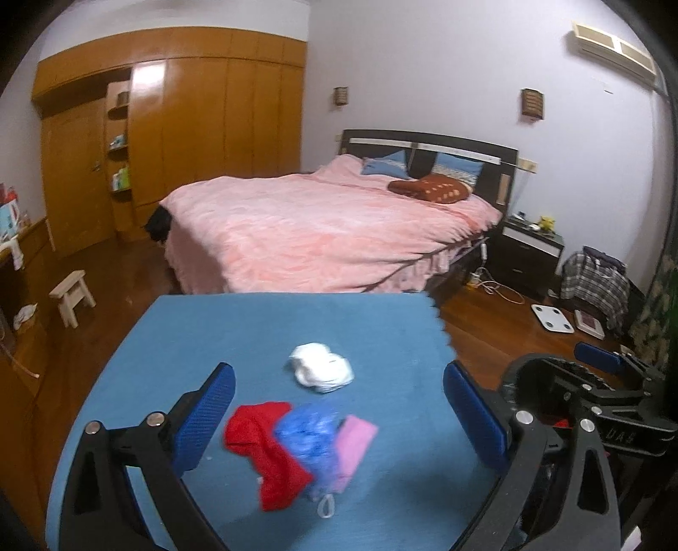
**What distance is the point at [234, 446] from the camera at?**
The depth is 8.7 inches.

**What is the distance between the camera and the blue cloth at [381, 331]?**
About 17.2 inches.

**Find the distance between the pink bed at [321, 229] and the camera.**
Close to 31.4 inches.

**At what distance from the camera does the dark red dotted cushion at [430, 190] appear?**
It's about 58.0 inches away.

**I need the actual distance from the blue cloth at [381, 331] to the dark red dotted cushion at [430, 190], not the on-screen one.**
52.9 inches or so.

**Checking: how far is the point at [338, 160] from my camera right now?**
Around 94.6 inches.

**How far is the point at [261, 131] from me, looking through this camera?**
Estimated at 107.3 inches.

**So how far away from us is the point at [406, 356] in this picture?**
Roughly 15.2 inches.

